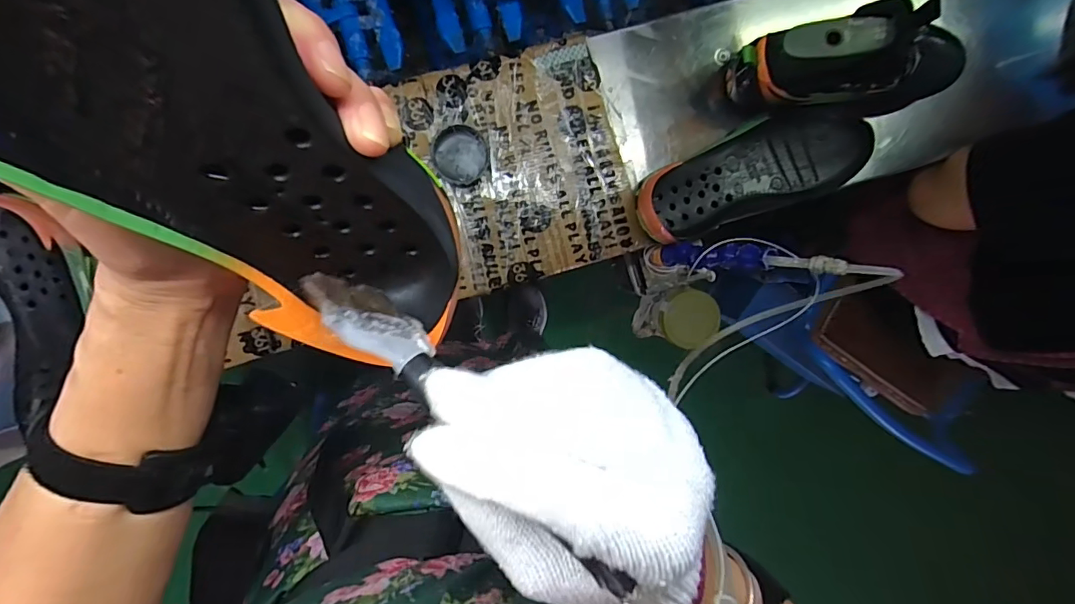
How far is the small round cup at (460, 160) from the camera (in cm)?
54.1
